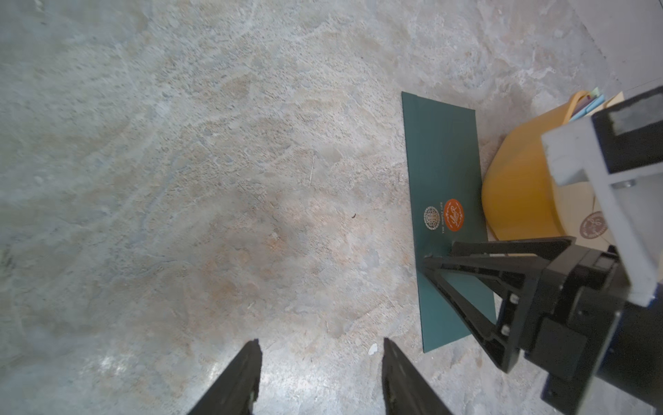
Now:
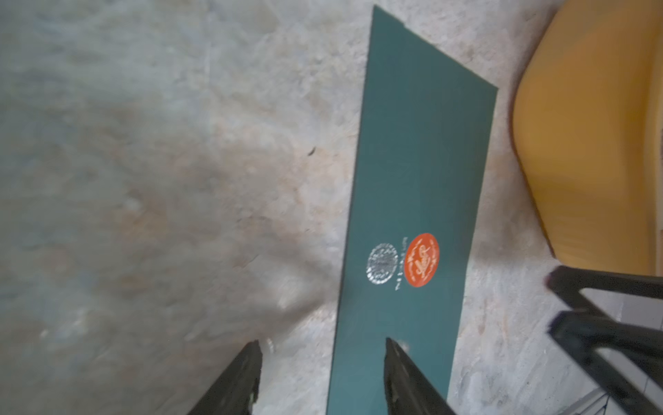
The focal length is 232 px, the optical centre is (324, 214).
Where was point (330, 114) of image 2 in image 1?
[364, 197]
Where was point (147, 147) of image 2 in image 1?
[284, 210]
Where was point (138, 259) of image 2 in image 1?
[272, 261]
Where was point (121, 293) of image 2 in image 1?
[263, 277]
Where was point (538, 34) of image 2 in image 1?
[494, 151]
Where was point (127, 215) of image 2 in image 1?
[272, 239]
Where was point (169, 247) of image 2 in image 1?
[285, 257]
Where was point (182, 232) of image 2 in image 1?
[291, 251]
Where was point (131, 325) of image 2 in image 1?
[264, 295]
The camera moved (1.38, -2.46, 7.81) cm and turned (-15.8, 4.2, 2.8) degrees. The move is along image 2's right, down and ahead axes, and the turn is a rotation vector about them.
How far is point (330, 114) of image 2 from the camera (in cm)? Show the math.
Match in image 1: (364, 197)
Lens distortion: small
With the camera's turn undone = (364, 197) rotated by (15.8, -4.2, -2.8) degrees = (346, 128)
Disparity in x = 346 - 330 = 16 px
Pixels from centre = 346 - 324 = 22 px
Depth = (focal length * move right - pixels from centre * move ahead) / disparity = (232 * 1.38 - 22 * 7.81) / 16 = (320.16 - 171.82) / 16 = 148.34 / 16 = 9.3 cm
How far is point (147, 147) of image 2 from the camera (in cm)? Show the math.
Match in image 1: (284, 210)
Lens distortion: small
With the camera's turn undone = (284, 210) rotated by (15.8, -4.2, -2.8) degrees = (262, 146)
Disparity in x = 262 - 147 = 115 px
Pixels from centre = 262 - 324 = -62 px
Depth = (focal length * move right - pixels from centre * move ahead) / disparity = (232 * 1.38 - (-62) * 7.81) / 115 = (320.16 - (-484.22)) / 115 = 804.38 / 115 = 7.0 cm
